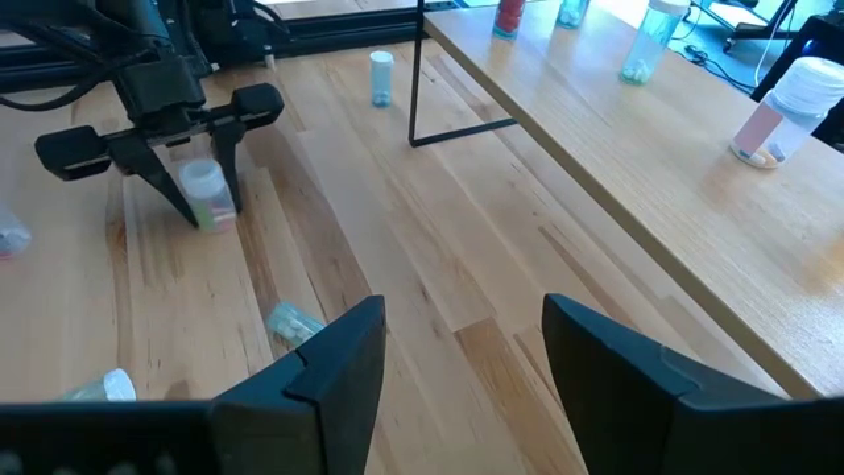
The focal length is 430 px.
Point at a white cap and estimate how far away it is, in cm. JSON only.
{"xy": [201, 172], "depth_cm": 35.1}
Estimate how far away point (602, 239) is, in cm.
42.8
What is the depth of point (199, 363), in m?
0.303
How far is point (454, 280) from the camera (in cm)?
37.5
